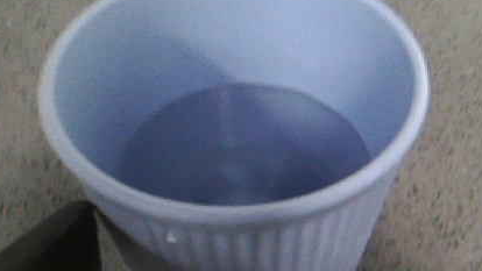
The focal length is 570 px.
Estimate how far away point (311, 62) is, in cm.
15.4
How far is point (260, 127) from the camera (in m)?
0.163
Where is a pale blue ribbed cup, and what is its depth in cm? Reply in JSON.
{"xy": [239, 165], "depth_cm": 16.4}
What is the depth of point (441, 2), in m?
0.327
